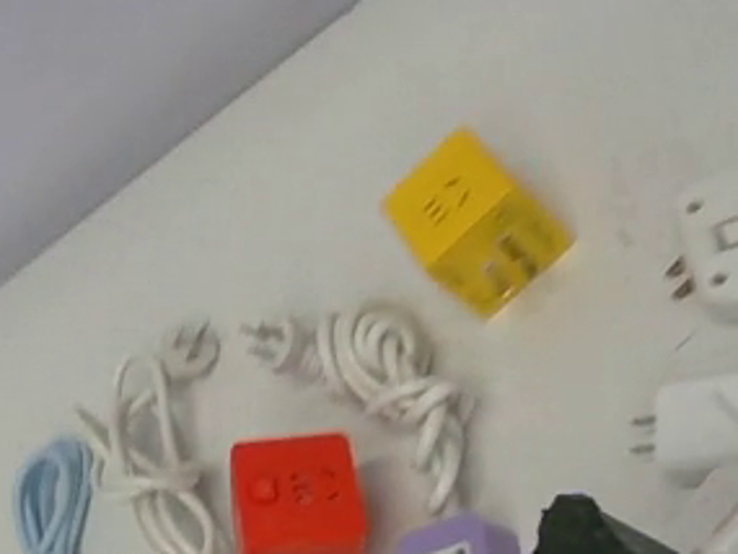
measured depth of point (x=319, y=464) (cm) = 53.5
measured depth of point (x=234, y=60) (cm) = 80.6
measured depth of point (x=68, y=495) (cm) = 71.5
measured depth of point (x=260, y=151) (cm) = 76.9
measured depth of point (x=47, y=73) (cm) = 78.0
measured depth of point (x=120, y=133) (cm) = 82.9
